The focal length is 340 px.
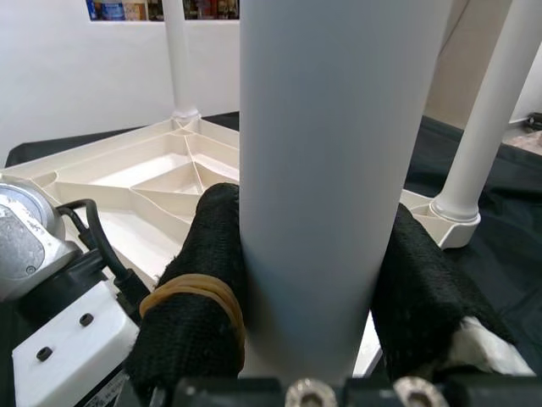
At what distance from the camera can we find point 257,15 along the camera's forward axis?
5.4cm

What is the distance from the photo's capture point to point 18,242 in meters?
0.183

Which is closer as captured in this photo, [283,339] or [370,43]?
[370,43]

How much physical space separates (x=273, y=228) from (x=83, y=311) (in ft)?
0.413

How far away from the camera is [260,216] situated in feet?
0.203

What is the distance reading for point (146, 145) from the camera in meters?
0.524

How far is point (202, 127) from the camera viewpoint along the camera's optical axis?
1.920ft

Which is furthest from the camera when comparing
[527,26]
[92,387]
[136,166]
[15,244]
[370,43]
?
[136,166]

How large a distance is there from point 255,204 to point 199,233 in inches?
0.58

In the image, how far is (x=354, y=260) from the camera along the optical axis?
0.208ft

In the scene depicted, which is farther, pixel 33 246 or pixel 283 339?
pixel 33 246

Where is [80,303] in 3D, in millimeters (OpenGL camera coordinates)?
(-84, -46, -154)

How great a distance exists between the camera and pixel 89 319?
141 millimetres

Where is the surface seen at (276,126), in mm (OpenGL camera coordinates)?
(1, 12, -56)

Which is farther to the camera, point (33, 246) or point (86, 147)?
point (86, 147)

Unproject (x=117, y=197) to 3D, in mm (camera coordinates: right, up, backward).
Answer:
(-177, 2, -405)

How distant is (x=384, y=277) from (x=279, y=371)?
0.033 m

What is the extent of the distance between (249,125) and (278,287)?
0.031m

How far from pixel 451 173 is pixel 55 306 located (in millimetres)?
427

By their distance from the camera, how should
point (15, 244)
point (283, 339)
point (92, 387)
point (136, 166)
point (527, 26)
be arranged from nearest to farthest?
point (283, 339) → point (92, 387) → point (15, 244) → point (527, 26) → point (136, 166)

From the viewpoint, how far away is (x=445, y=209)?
406 mm

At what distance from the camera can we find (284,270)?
0.209 feet

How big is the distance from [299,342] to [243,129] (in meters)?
0.046
